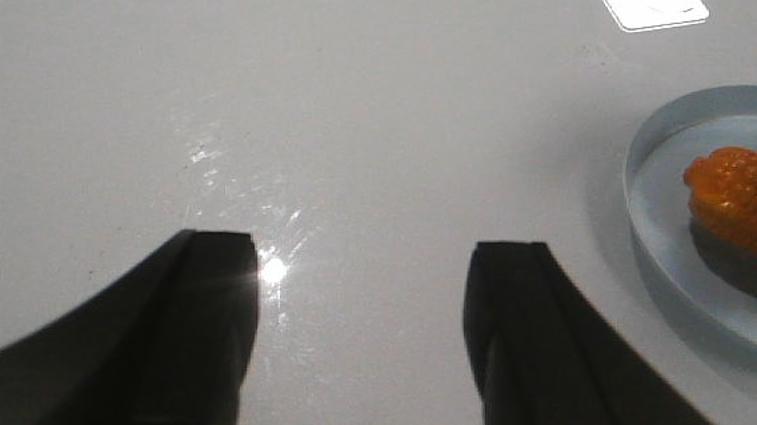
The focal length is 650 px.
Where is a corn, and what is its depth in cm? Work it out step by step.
Position in the image: (741, 199)
Edges: (738, 147), (738, 244)
Size in pixels = 244 - 147 = 97 px
Physical size ≈ 5.1 cm
Distance from the camera = focal length * physical size / size in pixels = 650 * 5.1 / 97 = 34.2 cm
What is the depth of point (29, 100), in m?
0.45
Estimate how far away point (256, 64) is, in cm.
46.9
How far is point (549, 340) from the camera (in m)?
0.09
